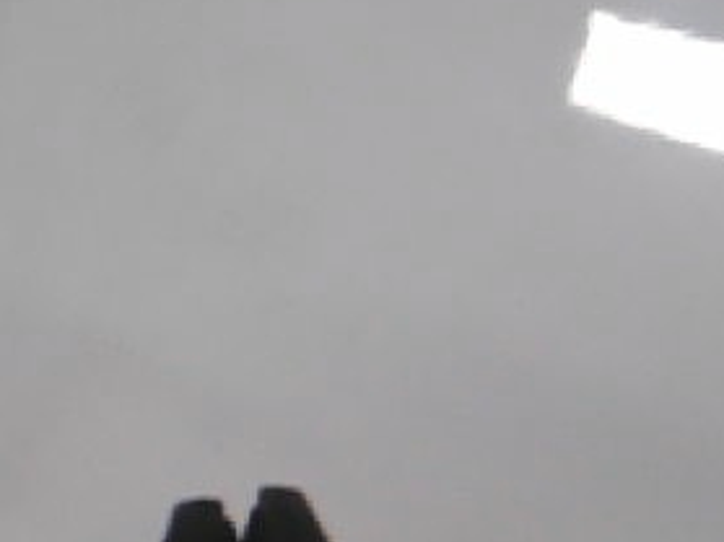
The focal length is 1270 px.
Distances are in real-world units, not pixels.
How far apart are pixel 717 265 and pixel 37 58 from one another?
18.5 centimetres

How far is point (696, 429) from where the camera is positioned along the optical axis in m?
0.29

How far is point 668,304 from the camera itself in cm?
29.6

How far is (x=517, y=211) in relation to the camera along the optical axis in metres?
0.31

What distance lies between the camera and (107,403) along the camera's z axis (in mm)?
314

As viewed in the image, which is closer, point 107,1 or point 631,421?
point 631,421

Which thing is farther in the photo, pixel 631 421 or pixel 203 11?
pixel 203 11

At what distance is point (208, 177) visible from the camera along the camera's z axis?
12.79 inches

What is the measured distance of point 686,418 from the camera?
289 millimetres

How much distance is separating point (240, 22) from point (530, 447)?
0.440 feet

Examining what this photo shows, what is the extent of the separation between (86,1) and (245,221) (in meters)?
0.08

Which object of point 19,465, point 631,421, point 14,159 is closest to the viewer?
point 631,421

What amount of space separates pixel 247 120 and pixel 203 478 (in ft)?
0.30

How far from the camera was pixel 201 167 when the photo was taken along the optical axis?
0.33 meters

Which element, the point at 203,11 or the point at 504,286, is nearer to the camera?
the point at 504,286

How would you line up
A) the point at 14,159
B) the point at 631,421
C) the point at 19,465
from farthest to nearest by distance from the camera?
the point at 14,159
the point at 19,465
the point at 631,421

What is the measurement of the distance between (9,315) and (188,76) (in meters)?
0.08

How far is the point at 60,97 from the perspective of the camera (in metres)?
0.34

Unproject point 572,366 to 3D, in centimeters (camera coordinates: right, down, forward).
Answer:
(4.8, 2.2, 29.7)

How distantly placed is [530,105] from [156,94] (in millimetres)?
98

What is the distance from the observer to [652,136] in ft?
1.01

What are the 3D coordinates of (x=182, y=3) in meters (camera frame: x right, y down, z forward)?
(-0.048, -0.072, 0.340)

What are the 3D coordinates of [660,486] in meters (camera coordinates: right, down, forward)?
(0.065, 0.047, 0.287)
